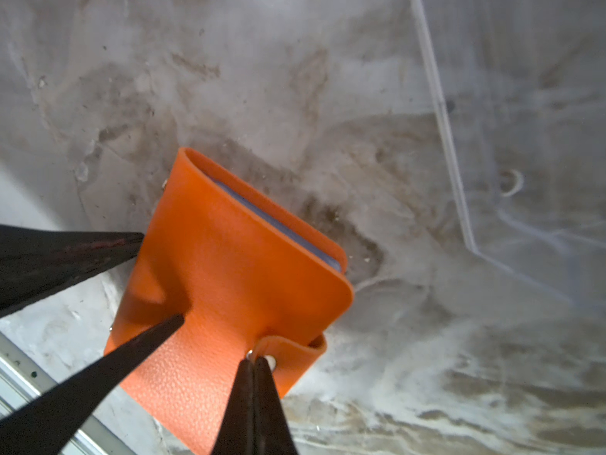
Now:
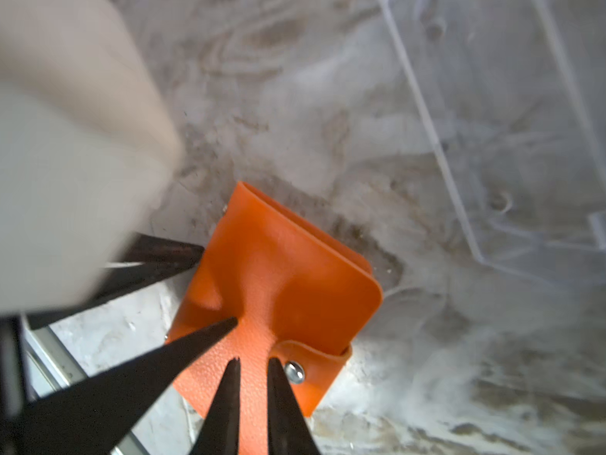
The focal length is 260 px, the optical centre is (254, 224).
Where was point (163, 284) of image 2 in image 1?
[102, 275]
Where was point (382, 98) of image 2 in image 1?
[374, 31]
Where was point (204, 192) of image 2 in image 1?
[141, 160]
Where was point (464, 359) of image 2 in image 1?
[440, 352]
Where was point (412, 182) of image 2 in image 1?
[403, 153]
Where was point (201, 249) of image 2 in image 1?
[140, 237]
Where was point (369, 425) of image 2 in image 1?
[336, 411]
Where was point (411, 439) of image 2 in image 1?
[377, 423]
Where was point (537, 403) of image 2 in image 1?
[508, 393]
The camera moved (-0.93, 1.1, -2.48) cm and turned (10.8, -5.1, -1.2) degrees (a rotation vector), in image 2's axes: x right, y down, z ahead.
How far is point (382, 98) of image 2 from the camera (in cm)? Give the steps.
Same point in image 1: (374, 31)
Lens distortion: small, but non-square pixels can throw off triangulation
Depth by eye ≈ 10.3 cm
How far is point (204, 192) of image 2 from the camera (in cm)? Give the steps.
Same point in image 1: (141, 160)
Lens distortion: small
With the camera's turn undone = (141, 160) rotated by (-10.8, 5.1, 1.2) degrees = (171, 210)
Disparity in x = 171 − 204 = -33 px
Pixels from centre = 171 − 254 = -83 px
Depth = (focal length × move right − pixels from centre × move ahead) / disparity = (260 × (-0.93) − (-83) × (-2.48)) / (-33) = (-241.8 − 205.84) / (-33) = -447.64 / (-33) = 13.6 cm
